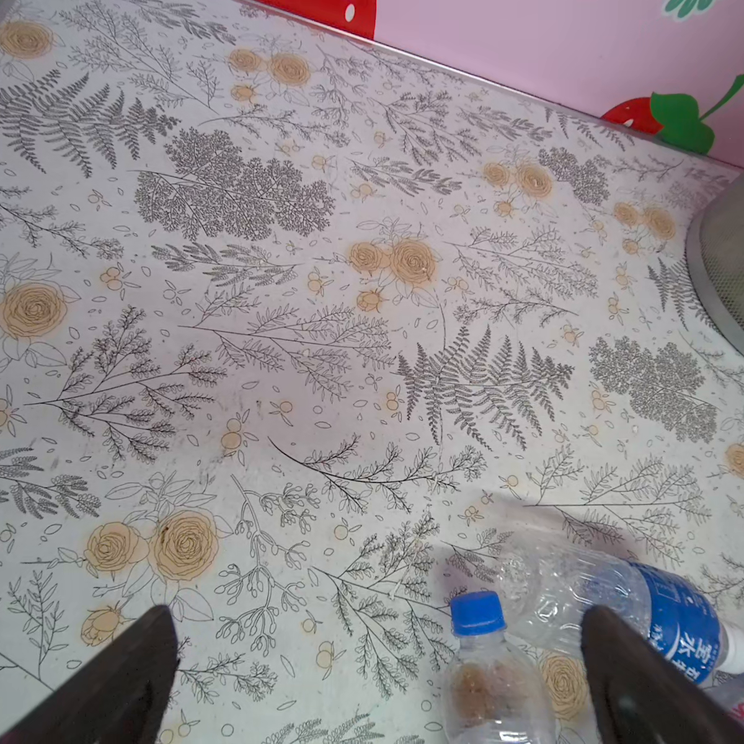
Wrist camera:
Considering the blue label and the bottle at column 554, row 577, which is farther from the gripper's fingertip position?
the blue label
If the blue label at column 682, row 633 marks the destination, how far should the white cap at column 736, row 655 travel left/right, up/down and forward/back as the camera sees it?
left by 5.3 centimetres; up by 2.7 centimetres; back by 2.5 centimetres
